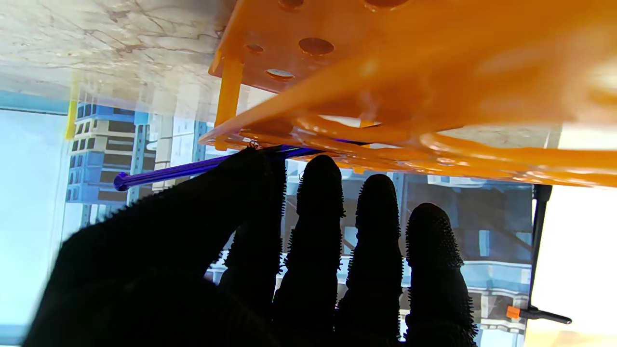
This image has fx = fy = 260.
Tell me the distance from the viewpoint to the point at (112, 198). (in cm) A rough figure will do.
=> 44 centimetres
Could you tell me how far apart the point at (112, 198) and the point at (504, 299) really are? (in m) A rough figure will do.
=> 0.78 metres
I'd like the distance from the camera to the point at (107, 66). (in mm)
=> 207 millimetres
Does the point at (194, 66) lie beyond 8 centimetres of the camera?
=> yep
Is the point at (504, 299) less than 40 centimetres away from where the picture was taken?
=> nope
